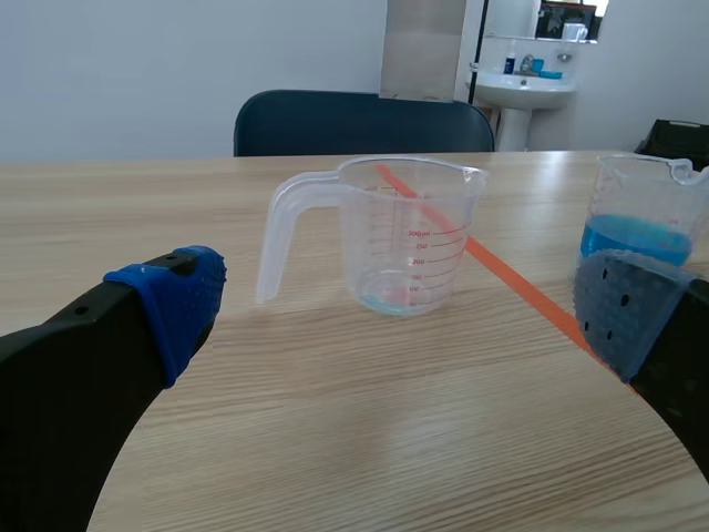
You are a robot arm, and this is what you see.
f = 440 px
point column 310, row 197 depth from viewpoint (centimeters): 25.4
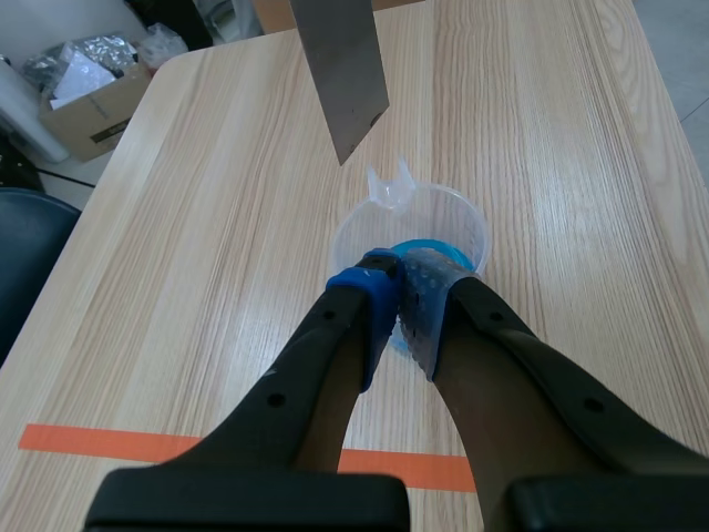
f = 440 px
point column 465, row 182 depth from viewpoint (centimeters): 37.7
